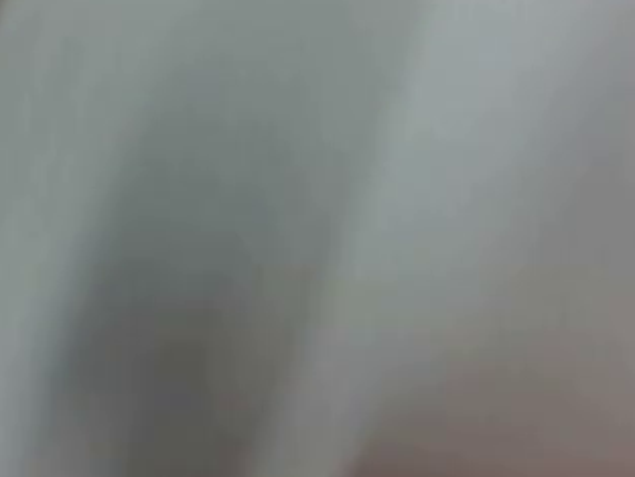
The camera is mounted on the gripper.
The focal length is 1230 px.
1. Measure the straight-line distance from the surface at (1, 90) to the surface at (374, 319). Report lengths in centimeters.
5.3 cm
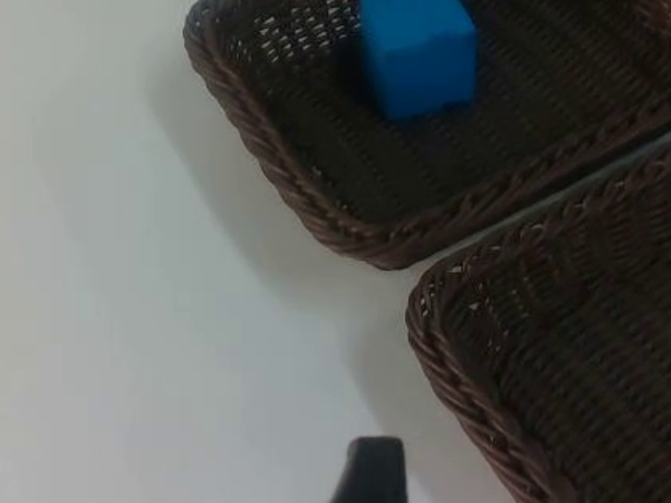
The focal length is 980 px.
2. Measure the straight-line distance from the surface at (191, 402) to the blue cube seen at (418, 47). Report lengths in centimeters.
21.1 cm
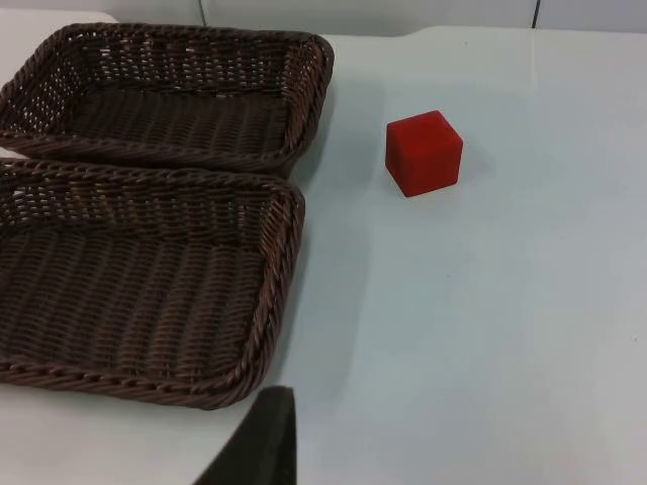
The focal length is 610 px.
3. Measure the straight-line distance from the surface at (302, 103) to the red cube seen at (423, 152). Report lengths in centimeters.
11.7 cm
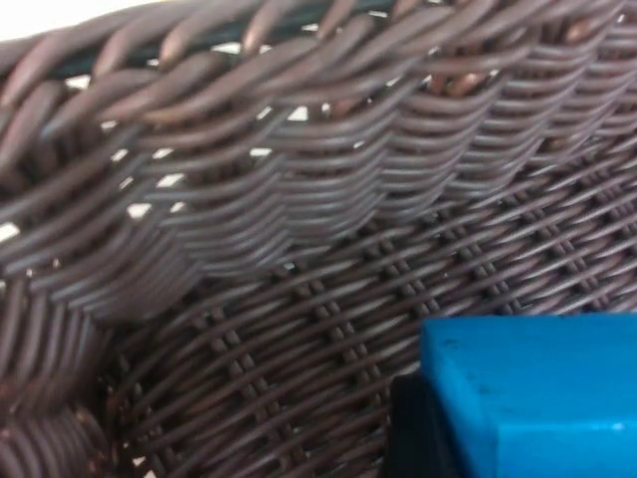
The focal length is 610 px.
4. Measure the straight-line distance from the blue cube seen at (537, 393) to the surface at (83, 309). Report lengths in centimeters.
7.3 cm
